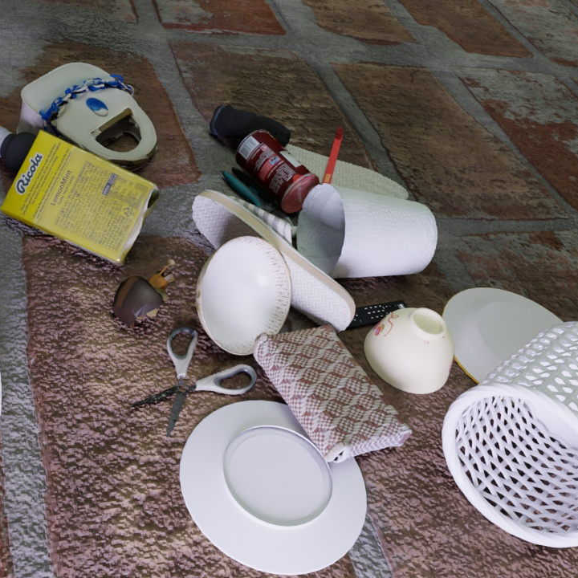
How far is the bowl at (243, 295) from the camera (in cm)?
91.7
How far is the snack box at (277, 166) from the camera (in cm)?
111.9
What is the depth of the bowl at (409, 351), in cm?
95.2
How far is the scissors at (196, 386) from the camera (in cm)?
86.2
